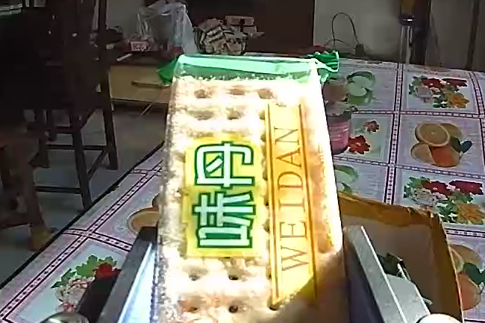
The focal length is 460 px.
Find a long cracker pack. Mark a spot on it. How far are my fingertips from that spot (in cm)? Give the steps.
Where the fingertips would meet: pixel (248, 244), depth ≈ 13.1 cm
Long cracker pack: pixel (251, 266), depth ≈ 10.4 cm
Forward = object depth − fingertip depth = 10.4 − 13.1 = -2.7 cm
Right of the fingertips ≈ 0.1 cm
Down from the fingertips ≈ -0.2 cm
Total distance = √(forward² + right² + down²) = √((-2.7)² + 0.1² + (-0.2)²) = 2.7 cm
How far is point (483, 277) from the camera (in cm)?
32.8
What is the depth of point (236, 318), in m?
0.097
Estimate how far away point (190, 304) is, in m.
0.098
